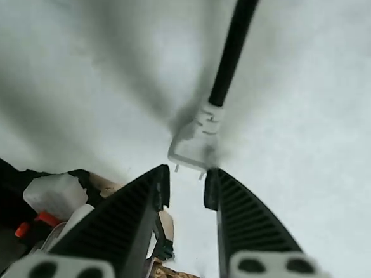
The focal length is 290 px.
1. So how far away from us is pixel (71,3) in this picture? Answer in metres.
Its depth is about 0.097 metres.
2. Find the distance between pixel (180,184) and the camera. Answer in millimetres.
152 millimetres.
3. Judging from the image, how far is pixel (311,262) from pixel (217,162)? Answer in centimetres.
6.1 centimetres or so.
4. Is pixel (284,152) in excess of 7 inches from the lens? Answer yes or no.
No.
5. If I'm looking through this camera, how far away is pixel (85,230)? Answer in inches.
Close to 3.6 inches.
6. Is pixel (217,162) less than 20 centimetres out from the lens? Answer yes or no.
Yes.
